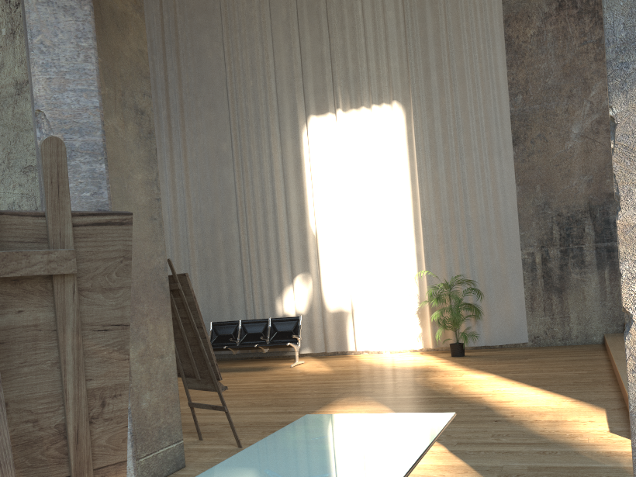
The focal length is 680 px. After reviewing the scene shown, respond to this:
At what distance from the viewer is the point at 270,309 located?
12982mm

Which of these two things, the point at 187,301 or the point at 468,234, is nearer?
the point at 187,301

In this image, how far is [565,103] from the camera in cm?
1137

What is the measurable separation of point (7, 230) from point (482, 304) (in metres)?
10.9

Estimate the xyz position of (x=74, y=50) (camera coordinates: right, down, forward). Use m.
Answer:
(-1.23, -0.94, 3.58)

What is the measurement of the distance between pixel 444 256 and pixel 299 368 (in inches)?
124

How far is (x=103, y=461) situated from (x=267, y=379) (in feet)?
28.6

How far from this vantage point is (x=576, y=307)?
11154mm

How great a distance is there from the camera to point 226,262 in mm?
13341

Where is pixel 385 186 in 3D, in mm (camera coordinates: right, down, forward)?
(1204, -909, 12227)

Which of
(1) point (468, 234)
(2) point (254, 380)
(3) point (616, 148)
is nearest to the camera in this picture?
(3) point (616, 148)

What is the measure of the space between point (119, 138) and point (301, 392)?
4.59 meters

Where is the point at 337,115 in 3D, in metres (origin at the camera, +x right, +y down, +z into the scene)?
(0.36, -2.18, 12.53)

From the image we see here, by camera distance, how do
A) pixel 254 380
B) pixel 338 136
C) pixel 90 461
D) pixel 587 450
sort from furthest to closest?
pixel 338 136 > pixel 254 380 > pixel 587 450 > pixel 90 461

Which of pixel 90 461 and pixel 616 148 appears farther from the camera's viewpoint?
pixel 616 148

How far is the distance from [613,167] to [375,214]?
956 cm

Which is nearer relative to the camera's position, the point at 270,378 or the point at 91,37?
the point at 91,37

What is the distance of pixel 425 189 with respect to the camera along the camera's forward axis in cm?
1198

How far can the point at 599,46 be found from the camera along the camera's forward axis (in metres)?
11.2

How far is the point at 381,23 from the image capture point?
12391 mm

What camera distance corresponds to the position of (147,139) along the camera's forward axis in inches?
209

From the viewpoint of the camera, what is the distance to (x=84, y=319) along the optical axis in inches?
55.3

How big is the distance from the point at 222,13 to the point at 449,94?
467 centimetres
